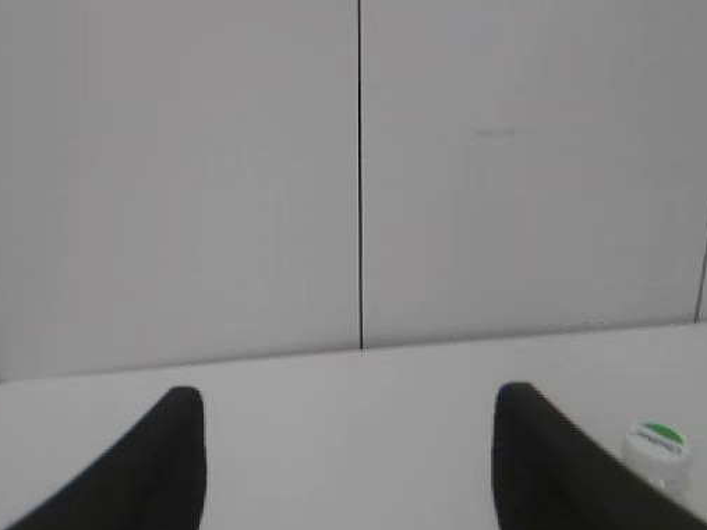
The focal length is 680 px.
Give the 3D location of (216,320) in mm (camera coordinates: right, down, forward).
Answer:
(-134, 54, 673)

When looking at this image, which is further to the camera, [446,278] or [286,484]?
[446,278]

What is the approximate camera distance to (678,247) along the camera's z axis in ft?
2.328

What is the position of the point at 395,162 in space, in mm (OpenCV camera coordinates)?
(39, -95, 631)

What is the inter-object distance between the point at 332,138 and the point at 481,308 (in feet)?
0.780

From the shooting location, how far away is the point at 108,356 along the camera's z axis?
2.211 feet

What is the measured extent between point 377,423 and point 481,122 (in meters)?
0.287

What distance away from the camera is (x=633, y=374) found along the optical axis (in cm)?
67.7

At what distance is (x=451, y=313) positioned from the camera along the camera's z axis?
2.315 feet

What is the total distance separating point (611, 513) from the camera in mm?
92

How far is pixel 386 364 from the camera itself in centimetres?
69.0

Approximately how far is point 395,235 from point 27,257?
13.43 inches

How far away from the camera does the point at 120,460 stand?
0.100m

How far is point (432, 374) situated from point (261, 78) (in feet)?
1.053

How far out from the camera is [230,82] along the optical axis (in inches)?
22.94

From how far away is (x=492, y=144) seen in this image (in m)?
0.637

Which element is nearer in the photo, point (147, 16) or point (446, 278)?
point (147, 16)

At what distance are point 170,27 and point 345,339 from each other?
0.339 m

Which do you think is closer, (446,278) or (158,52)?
(158,52)

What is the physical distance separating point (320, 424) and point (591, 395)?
0.828 ft

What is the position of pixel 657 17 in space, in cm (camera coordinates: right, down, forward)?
(26.7, -21.8, 60.7)
